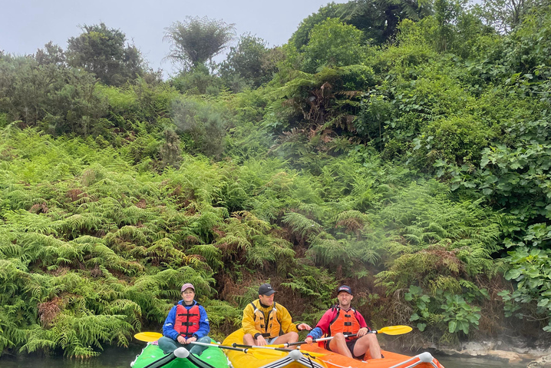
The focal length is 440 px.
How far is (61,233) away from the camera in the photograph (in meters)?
8.95

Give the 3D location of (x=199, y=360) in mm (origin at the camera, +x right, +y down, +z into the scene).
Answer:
(-922, 2130, 5304)

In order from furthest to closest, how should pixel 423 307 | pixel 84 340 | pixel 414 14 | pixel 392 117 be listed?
1. pixel 414 14
2. pixel 392 117
3. pixel 423 307
4. pixel 84 340

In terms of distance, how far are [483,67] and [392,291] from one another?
8501mm

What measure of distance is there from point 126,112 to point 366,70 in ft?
28.5

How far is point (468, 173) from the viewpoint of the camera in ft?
36.7

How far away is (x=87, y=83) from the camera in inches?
591

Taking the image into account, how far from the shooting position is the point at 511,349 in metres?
8.80

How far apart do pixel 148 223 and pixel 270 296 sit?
159 inches

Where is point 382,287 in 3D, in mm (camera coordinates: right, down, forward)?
(2338, 2261, 9609)

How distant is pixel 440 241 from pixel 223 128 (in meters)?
8.72

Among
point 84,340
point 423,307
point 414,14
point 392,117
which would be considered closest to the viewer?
point 84,340

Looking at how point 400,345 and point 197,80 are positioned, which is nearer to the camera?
point 400,345

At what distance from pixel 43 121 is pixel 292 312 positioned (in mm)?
10448

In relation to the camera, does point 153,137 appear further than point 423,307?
Yes

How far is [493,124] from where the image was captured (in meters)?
11.5

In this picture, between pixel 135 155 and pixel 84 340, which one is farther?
pixel 135 155

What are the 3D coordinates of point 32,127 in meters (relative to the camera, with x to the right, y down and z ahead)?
(-7.89, -1.85, 14.16)

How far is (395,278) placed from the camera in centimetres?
929

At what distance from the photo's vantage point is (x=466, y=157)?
36.2 ft

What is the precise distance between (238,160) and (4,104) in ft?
26.6

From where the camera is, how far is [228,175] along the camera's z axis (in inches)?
476

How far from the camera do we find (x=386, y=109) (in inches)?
533
